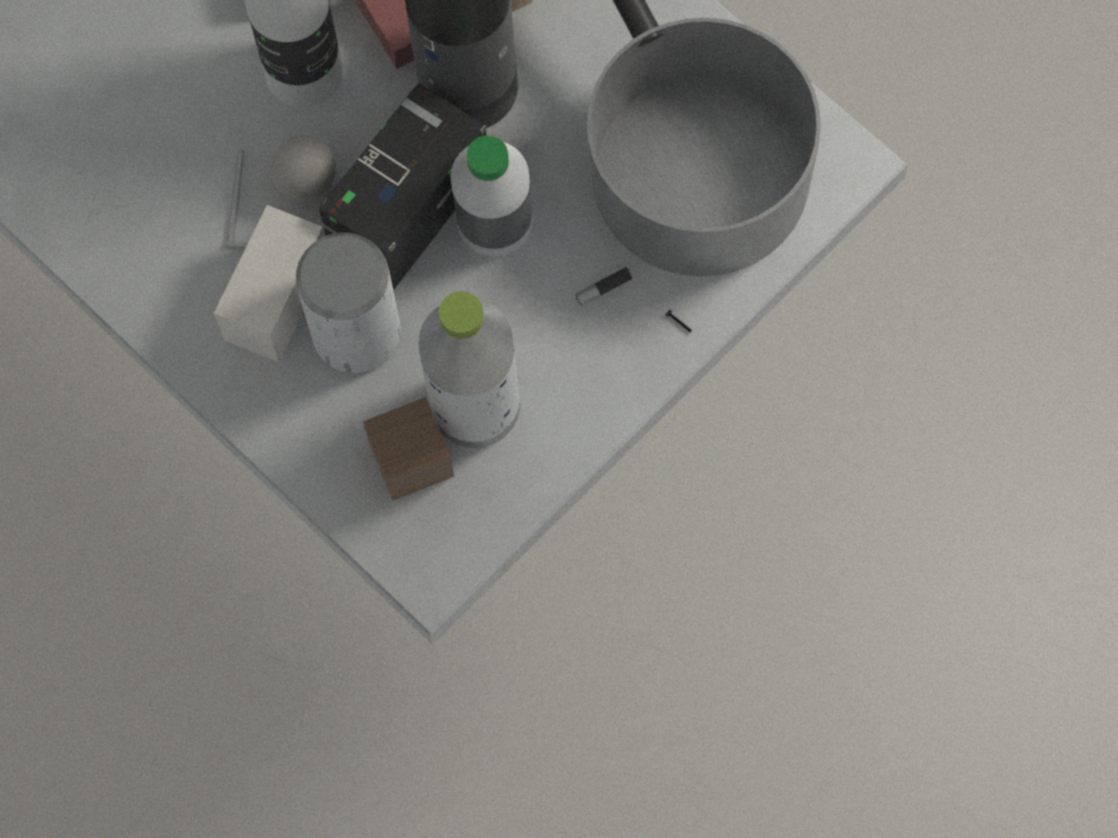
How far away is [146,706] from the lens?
294.4 centimetres

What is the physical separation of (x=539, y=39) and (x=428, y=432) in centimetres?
34.7

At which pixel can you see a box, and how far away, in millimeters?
(403,180), 2186 millimeters

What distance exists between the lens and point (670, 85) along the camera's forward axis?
228.3cm

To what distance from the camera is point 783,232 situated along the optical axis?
7.279ft

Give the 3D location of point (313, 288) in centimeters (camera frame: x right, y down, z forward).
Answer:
(-17.3, -9.2, 211.0)

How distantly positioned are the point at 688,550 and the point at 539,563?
148 mm

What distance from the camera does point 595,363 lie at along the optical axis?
7.273ft

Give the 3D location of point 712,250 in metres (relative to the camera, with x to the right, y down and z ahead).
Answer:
(0.112, -0.123, 2.185)

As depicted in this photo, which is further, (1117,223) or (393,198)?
(1117,223)

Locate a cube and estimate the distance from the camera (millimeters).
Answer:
[409, 448], 2148 millimeters

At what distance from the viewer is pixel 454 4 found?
2.089 m

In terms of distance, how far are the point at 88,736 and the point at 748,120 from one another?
104.8 cm

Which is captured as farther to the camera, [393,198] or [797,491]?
[797,491]

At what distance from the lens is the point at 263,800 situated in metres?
2.911

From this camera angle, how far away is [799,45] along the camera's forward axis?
3154 mm

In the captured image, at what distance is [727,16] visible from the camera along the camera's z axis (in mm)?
2304

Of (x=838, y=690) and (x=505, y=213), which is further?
(x=838, y=690)

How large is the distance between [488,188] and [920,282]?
1.008 metres
